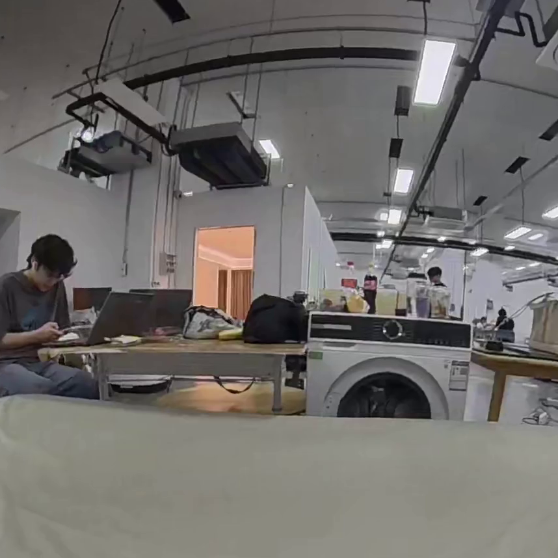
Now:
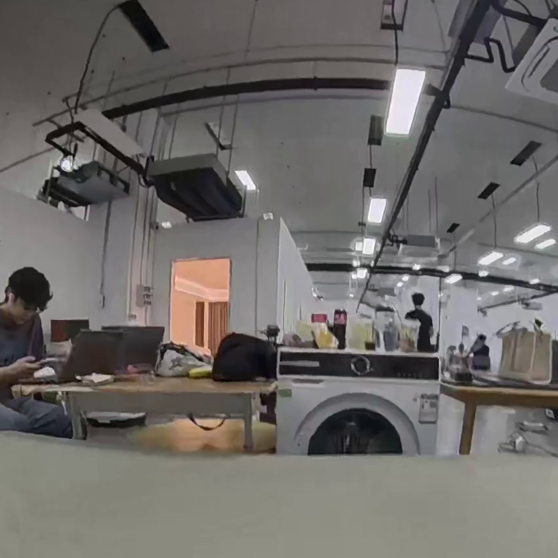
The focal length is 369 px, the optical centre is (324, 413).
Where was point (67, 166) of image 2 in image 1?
[89, 136]
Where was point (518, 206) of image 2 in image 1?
[547, 181]
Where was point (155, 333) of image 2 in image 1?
[184, 297]
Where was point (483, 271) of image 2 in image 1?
[509, 245]
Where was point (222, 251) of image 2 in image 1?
[246, 219]
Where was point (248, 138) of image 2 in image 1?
[272, 107]
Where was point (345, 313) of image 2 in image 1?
[375, 279]
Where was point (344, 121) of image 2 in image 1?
[370, 91]
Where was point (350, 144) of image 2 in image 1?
[377, 114]
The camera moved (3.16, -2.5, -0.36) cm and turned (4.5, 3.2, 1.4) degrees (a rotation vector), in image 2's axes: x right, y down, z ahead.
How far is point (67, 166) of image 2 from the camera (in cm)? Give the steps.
In image 1: (89, 136)
Lens distortion: too large to triangulate
Depth by eye: about 370.3 cm
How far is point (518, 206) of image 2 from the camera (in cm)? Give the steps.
In image 1: (547, 181)
Lens distortion: too large to triangulate
Depth by eye: about 651.4 cm
